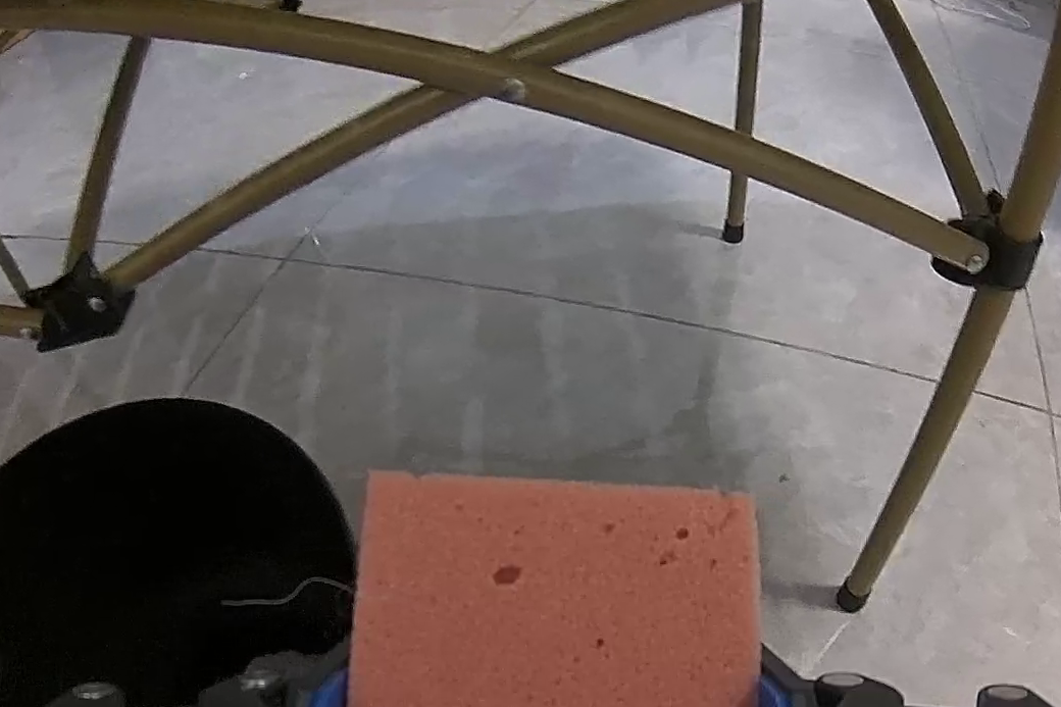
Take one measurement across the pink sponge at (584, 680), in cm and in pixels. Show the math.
Real size: about 6.2 cm
Opposite edges: (350, 668), (755, 689)
Size in pixels = sqrt((755 - 350)^2 + (689 - 668)^2) = 406 px
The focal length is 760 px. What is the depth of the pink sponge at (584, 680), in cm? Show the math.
Depth = focal length * real size / size in pixels = 760 * 6.2 / 406 = 11.6 cm
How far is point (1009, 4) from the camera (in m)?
1.375
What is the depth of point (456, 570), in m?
0.115
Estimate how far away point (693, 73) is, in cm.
102.1
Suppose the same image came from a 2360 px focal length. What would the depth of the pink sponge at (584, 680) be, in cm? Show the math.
Depth = focal length * real size / size in pixels = 2360 * 6.2 / 406 = 36.0 cm
